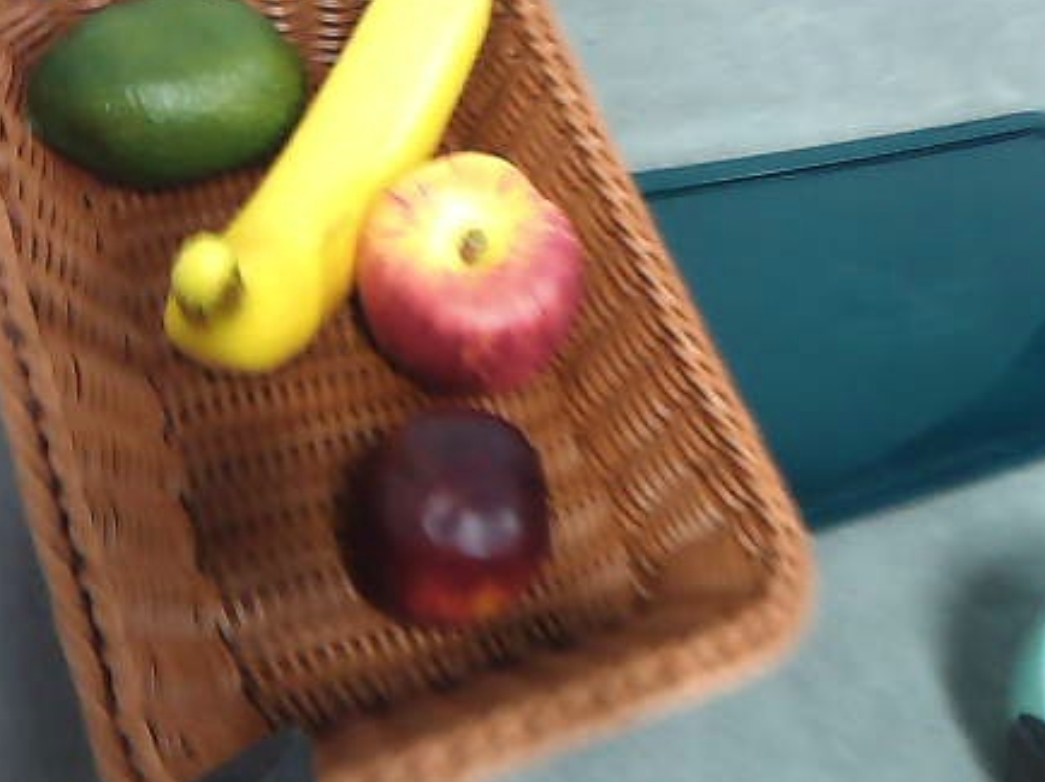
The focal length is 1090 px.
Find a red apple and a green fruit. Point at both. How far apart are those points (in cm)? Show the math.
Red apple: at (465, 258), depth ≈ 32.2 cm
Green fruit: at (172, 90), depth ≈ 33.8 cm
Difference across the image ≈ 10.8 cm
Depth difference = 33.8 - 32.2 = 1.6 cm
Total distance = sqrt(difference across the image^2 + depth difference^2) = sqrt(10.8^2 + 1.6^2) = 10.9 cm
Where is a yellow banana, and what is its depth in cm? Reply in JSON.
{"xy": [256, 285], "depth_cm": 30.0}
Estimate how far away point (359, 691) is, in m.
0.325
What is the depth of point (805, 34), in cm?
51.7
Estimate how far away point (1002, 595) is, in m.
0.416
